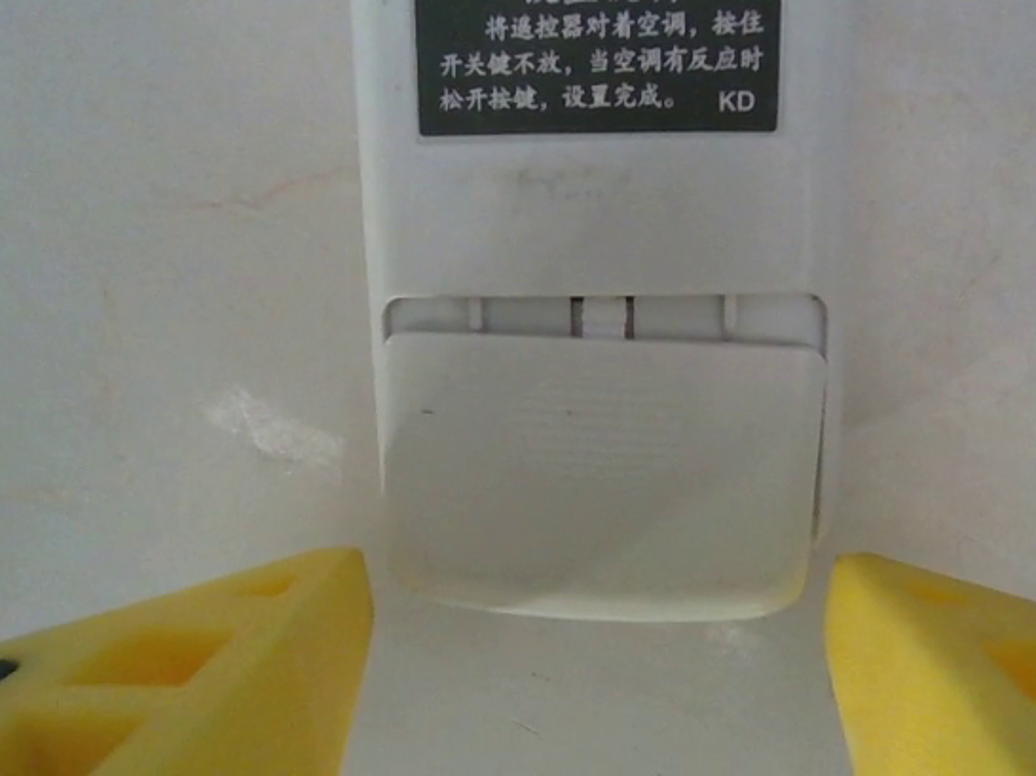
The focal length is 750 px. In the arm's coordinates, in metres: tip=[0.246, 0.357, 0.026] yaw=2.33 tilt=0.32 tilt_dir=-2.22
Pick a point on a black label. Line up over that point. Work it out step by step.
Black label: at (640, 44)
Going straight down, the gripper lands at: (599, 587)
Gap right in the image ≈ 0.004 m
Gap up in the image ≈ 0.064 m
Image right, in the arm's axes = (cos(yaw), sin(yaw)) = (cos(2.33), sin(2.33)) = (-0.688, 0.725)
Image up, in the arm's axes = (-sin(yaw), cos(yaw)) = (-0.725, -0.688)
Move = gap right · image right + gap up · image up = 0.004 · (-0.688, 0.725) + 0.064 · (-0.725, -0.688) = (-0.049, -0.041) m
Goal = tip + move = (0.246, 0.357) + (-0.049, -0.041) = (0.197, 0.316) m
Length of the move = √((-0.049)² + (-0.041)²) = 0.064 m
Lined up already (within 0.02 m)? 0.064 ≥ 0.02, so no
